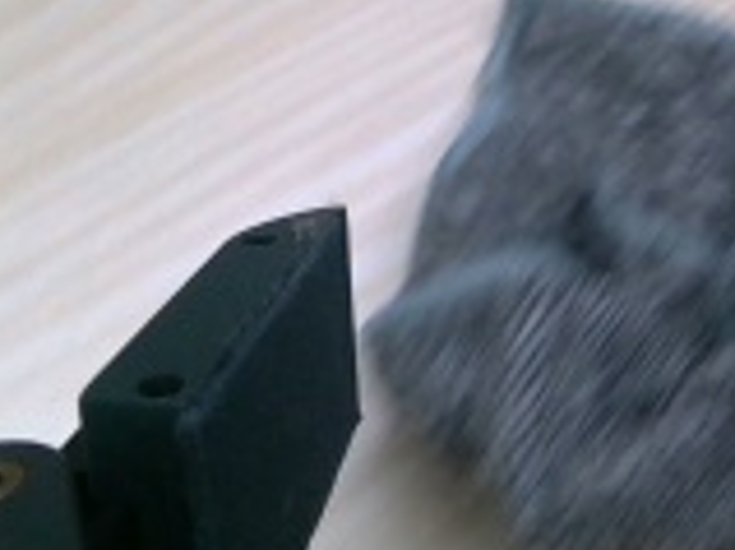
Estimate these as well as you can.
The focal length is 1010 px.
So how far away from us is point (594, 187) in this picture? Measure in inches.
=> ~7.6 in
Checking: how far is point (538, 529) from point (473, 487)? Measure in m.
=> ~0.026 m
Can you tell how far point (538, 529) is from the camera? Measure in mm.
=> ~162 mm
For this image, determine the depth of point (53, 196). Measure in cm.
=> ~22.4 cm
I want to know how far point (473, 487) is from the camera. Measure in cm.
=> ~18.7 cm
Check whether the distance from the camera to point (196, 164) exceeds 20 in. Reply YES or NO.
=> NO
